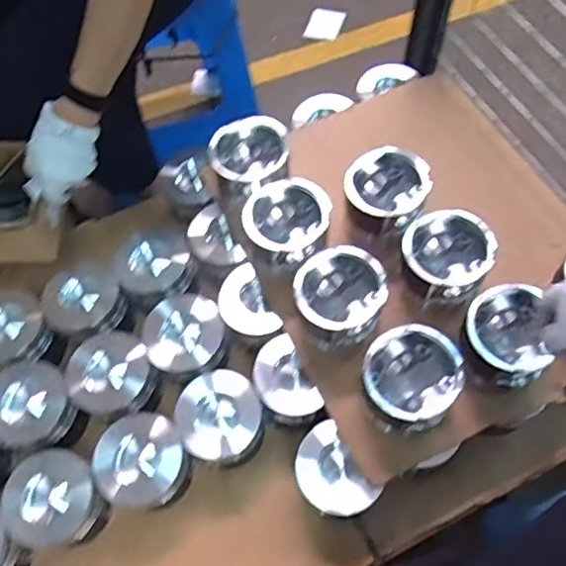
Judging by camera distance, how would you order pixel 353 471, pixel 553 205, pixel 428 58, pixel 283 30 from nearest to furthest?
pixel 353 471 < pixel 553 205 < pixel 428 58 < pixel 283 30

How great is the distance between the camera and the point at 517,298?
710 mm

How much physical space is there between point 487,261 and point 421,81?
0.417m

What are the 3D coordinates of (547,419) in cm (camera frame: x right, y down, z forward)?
(38.4, 19.7, 83.5)

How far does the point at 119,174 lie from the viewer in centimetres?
103.1

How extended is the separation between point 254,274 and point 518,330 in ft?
1.199

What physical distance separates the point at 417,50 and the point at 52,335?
799 millimetres

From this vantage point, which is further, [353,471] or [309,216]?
[309,216]

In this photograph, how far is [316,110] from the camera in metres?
0.979

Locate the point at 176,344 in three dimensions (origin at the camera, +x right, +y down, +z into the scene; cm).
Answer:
(-15.2, 8.8, 82.3)

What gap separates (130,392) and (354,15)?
115.7 cm

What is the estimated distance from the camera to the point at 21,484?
711 millimetres

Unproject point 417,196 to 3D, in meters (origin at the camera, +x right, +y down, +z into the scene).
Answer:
(0.183, -0.118, 0.788)

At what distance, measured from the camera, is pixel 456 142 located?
926mm

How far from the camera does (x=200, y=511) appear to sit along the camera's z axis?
31.03 inches

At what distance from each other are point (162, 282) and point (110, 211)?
1.200ft

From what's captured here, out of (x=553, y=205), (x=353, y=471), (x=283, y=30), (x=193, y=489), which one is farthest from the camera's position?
(x=283, y=30)

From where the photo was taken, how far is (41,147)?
28.98 inches

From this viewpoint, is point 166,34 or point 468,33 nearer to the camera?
point 468,33

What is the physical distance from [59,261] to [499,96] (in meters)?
0.767

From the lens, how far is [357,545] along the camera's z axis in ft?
2.507

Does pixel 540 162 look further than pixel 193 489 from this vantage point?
Yes

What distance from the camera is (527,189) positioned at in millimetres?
895
